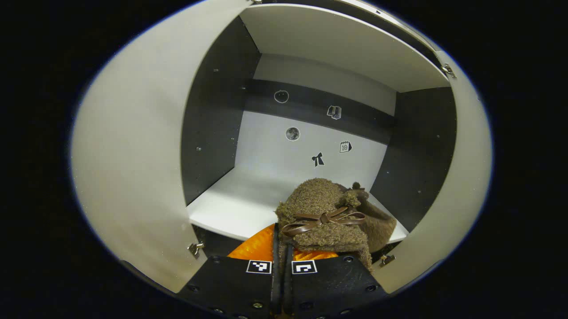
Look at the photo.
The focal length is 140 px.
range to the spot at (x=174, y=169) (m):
0.148
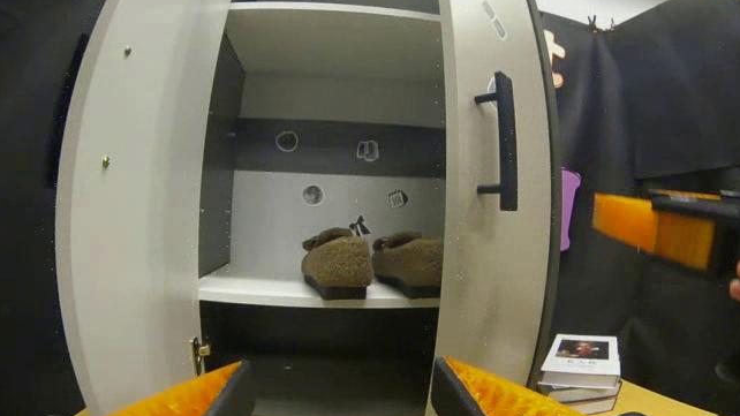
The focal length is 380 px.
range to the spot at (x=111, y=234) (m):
0.240
